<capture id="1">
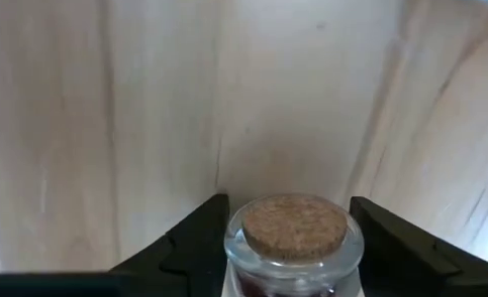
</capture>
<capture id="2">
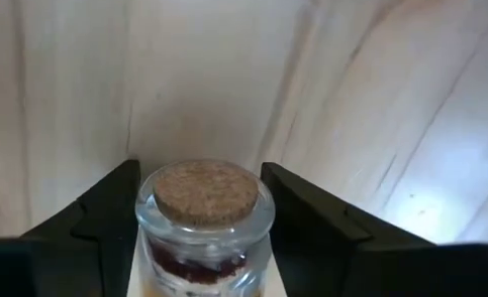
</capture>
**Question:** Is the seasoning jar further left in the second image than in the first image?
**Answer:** Yes

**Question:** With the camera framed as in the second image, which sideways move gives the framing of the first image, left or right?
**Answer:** Left

